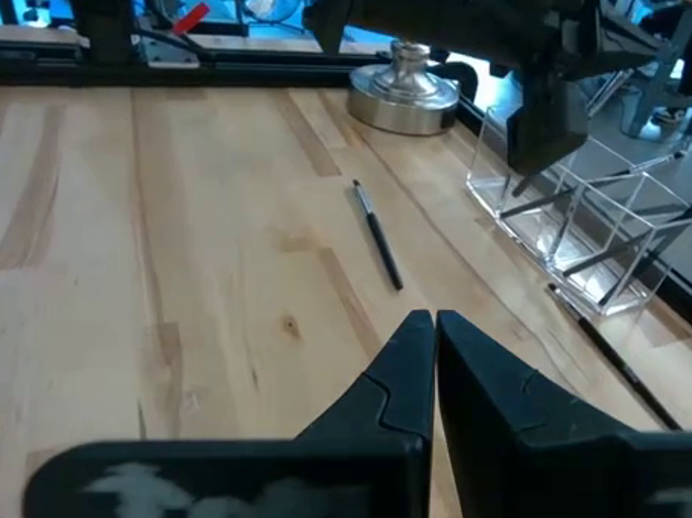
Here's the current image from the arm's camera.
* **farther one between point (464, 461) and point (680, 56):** point (680, 56)
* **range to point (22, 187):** 37.6 centimeters
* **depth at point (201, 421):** 24.7 centimeters
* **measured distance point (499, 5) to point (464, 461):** 25.4 centimeters
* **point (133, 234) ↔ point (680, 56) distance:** 342.5 centimeters
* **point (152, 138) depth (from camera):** 45.5 centimeters
